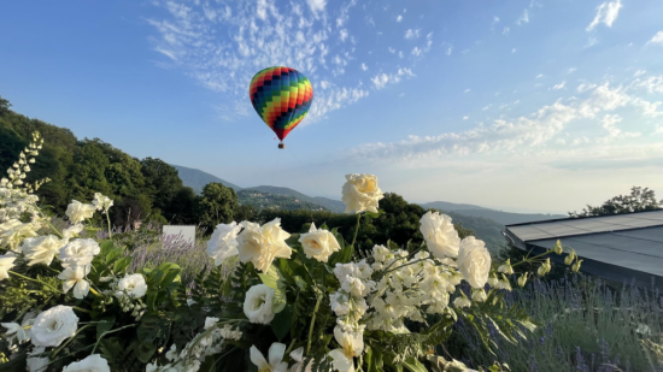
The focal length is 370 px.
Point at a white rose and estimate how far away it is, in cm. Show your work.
Position in the image: (263, 243)
Edges: (238, 248), (289, 236)
Size in pixels = sqrt((289 - 238)^2 + (248 - 236)^2) = 52 px
True size ≈ 10.5 cm
Depth = focal length * true size / size in pixels = 370 * 10.5 / 52 = 74.7 cm
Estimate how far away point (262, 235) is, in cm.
72.4
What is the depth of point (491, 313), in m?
0.761
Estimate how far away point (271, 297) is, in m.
0.722
